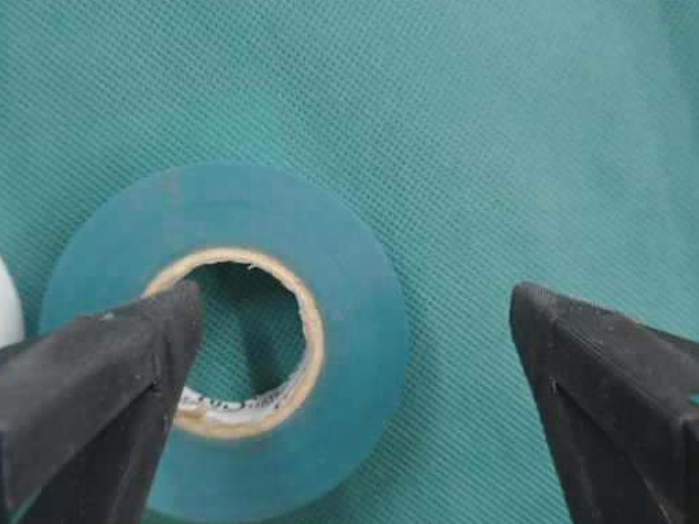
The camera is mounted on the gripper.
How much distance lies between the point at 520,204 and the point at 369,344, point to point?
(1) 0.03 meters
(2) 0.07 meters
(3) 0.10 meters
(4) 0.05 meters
4
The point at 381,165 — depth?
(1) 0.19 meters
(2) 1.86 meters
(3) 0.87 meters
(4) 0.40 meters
1
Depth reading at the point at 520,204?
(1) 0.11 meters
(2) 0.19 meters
2
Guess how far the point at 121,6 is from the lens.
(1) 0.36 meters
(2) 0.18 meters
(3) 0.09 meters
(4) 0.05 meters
2
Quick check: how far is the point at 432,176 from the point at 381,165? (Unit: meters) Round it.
0.01 meters
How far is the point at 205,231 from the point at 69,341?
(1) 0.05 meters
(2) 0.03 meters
1
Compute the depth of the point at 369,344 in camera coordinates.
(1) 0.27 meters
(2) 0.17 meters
2
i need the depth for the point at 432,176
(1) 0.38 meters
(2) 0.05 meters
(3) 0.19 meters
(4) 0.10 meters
3
